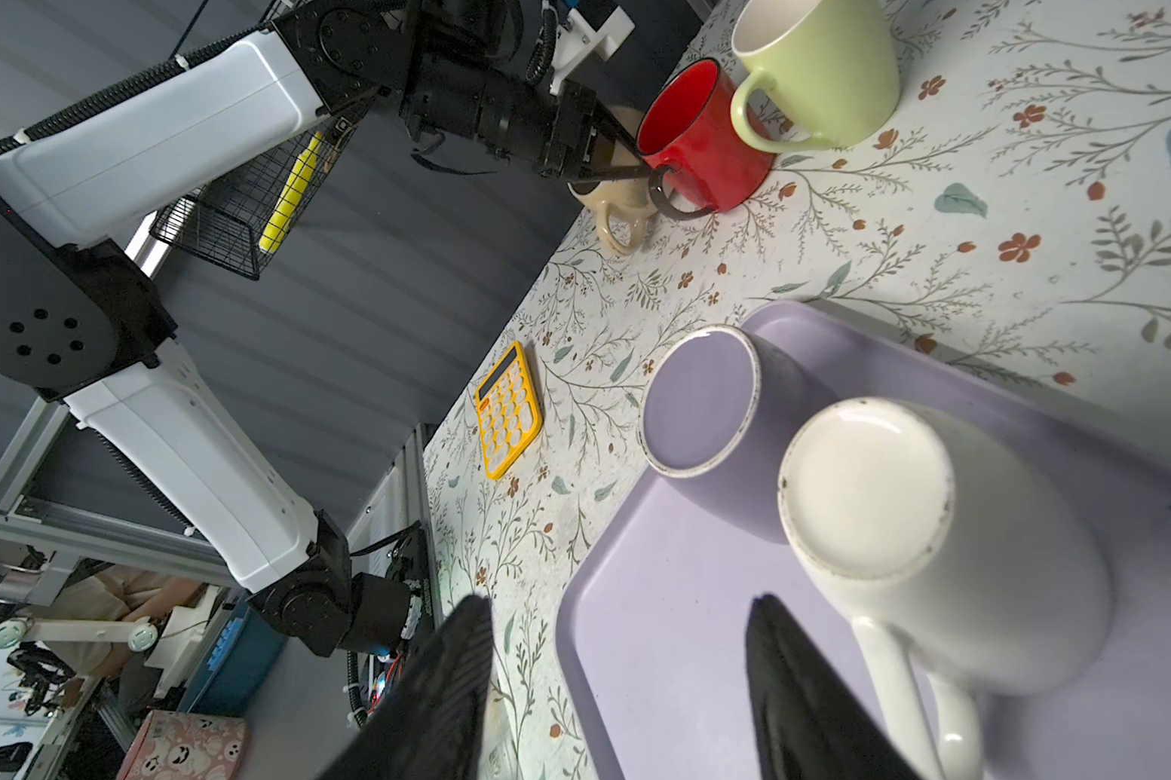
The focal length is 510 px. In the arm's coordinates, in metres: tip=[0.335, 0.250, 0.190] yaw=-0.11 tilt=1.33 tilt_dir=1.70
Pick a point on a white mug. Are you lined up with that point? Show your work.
White mug: pixel (867, 484)
Going straight down, the gripper lands at: (932, 729)
Error right in the image ≈ 0.031 m (measured parallel to the ground, though from here the point appears left of the landing spot)
Error up in the image ≈ 0.044 m
Image right, in the arm's axes = (cos(yaw), sin(yaw)) = (cos(-0.11), sin(-0.11)) = (0.994, -0.110)
Image up, in the arm's axes = (-sin(yaw), cos(yaw)) = (0.110, 0.994)
Move = error right * image right + error up * image up = 0.031 * (0.994, -0.110) + 0.044 * (0.110, 0.994) = (0.036, 0.040) m
Target = tip + move = (0.335, 0.250) + (0.036, 0.040) = (0.371, 0.290) m
Length of the move = sqrt(0.036^2 + 0.040^2) = 0.054 m
Lined up (within 0.02 m)? 0.054 >= 0.02, so no
